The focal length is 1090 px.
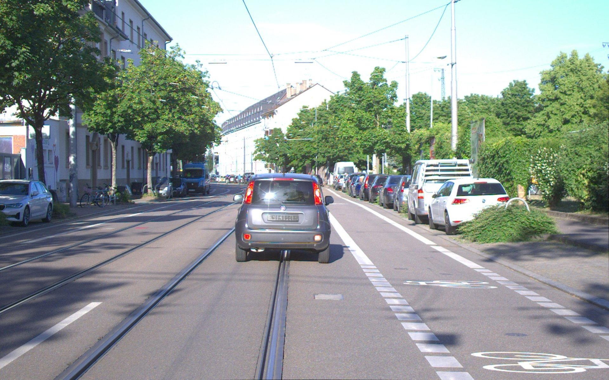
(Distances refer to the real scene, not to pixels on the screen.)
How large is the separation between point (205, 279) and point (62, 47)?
2060 cm

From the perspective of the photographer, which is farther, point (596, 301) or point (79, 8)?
point (79, 8)

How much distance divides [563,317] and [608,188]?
737 inches

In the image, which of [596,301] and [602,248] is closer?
[596,301]

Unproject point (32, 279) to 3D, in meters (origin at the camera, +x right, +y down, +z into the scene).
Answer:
(-3.90, 1.34, 15.71)

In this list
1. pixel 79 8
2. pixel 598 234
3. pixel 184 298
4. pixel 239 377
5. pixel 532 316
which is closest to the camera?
pixel 239 377

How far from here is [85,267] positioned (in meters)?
17.7

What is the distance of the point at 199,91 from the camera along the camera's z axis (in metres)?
69.9

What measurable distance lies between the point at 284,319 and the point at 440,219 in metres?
20.4

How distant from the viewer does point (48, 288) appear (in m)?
14.6

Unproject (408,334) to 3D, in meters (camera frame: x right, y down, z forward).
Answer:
(1.02, 1.42, 10.49)

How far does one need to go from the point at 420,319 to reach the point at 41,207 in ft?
84.6

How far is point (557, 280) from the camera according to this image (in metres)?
16.4

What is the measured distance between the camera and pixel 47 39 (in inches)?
1266

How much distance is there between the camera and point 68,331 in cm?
1045

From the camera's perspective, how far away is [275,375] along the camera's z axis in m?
8.34

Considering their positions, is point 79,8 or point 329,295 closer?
point 329,295

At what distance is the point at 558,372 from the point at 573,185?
2623 cm

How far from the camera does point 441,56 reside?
67.0m

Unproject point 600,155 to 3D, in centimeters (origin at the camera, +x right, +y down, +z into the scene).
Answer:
(819, -83, 2985)

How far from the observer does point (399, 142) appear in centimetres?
6646

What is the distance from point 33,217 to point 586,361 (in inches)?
1087

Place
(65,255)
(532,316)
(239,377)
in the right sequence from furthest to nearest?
(65,255) → (532,316) → (239,377)
